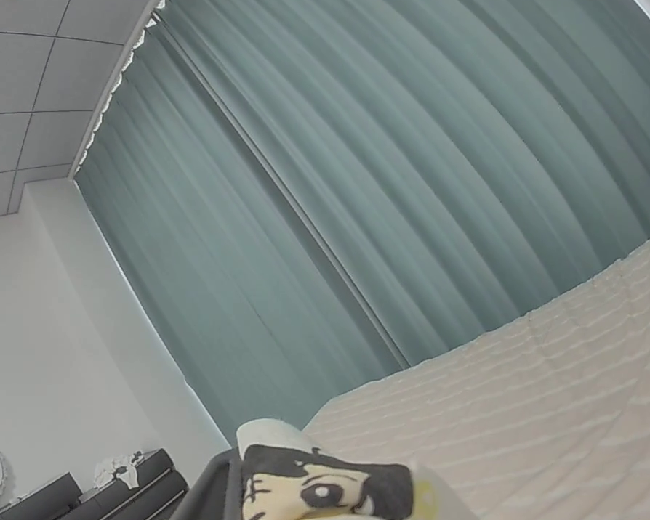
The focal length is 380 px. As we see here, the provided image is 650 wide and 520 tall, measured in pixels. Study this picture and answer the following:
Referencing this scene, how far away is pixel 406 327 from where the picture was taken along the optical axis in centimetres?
177.7

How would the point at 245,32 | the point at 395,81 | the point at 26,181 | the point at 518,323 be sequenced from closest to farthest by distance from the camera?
the point at 518,323 < the point at 395,81 < the point at 245,32 < the point at 26,181

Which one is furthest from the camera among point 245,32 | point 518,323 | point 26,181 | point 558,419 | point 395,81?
point 26,181

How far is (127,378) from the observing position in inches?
92.22

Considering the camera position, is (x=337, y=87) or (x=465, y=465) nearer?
(x=465, y=465)

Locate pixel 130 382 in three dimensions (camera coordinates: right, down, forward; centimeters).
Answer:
(-134.3, 88.3, 234.8)

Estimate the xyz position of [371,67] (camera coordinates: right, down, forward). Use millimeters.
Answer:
(226, -821, 1540)

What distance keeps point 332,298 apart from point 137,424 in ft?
5.75

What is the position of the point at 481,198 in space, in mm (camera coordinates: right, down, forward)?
(636, -242, 1497)

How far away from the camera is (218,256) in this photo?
221.2cm

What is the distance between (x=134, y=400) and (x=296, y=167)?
76.18 inches

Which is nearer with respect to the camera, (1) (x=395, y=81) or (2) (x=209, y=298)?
(1) (x=395, y=81)

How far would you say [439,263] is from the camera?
1.64m

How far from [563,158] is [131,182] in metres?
2.53

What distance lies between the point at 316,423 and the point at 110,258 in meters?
2.17

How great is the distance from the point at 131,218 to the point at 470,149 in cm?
226.0

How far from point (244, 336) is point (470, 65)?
187.5cm

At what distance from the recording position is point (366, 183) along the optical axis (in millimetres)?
1697

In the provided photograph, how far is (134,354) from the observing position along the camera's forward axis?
247.5cm

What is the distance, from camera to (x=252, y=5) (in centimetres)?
168.1

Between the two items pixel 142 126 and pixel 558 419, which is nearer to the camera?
pixel 558 419

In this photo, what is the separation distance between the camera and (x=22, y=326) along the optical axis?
220.9cm

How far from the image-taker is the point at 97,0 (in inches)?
63.87
